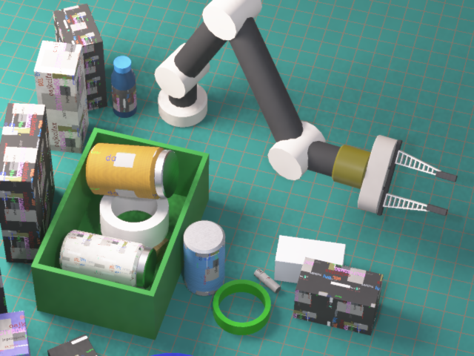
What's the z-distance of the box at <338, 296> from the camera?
2.47m

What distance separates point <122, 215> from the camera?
2.66m

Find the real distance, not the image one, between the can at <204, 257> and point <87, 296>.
0.19m

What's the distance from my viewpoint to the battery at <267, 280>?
2.57m

